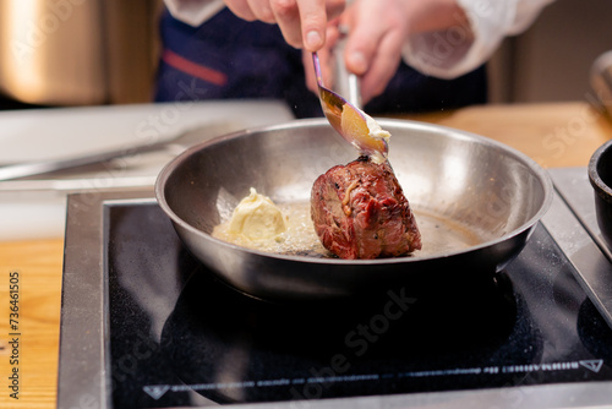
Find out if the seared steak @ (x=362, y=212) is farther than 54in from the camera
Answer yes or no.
no
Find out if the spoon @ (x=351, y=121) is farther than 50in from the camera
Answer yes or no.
no
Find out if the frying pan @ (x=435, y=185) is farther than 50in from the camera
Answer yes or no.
no
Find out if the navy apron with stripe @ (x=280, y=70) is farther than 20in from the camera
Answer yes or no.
yes
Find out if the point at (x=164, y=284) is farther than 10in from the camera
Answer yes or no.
yes
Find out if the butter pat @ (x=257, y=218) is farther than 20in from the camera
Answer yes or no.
yes
